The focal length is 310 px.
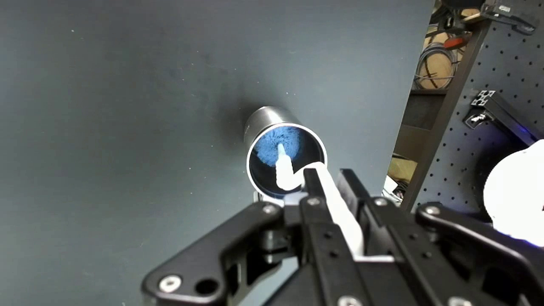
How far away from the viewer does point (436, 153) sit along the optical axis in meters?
0.570

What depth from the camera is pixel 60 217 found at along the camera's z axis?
1.803ft

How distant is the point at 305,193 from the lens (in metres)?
0.146

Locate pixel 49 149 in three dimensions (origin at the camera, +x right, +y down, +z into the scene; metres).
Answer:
(-0.376, -0.008, 0.523)

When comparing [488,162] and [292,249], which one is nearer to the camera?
[292,249]

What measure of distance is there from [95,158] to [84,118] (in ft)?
0.228

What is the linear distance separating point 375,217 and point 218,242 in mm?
58

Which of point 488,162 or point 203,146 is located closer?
point 203,146

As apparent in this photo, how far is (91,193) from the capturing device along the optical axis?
54.5cm

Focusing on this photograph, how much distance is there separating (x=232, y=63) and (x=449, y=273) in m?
0.485

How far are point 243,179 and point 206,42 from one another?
23.9cm

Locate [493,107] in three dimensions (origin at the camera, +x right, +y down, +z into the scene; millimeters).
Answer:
(371, -80, 527)

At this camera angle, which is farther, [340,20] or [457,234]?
[340,20]

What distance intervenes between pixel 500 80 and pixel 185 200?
1.959 feet

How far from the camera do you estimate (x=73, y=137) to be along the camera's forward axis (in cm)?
52.2

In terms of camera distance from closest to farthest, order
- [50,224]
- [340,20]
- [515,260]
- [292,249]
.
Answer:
1. [515,260]
2. [292,249]
3. [340,20]
4. [50,224]

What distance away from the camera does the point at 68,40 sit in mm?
489

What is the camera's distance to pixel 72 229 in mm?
556

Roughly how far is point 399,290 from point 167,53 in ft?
1.670

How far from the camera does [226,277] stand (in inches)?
3.47

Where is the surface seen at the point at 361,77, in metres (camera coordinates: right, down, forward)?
(0.150, -0.131, 0.535)

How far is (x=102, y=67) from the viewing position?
1.646 ft

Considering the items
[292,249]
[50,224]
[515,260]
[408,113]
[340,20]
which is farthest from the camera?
[408,113]
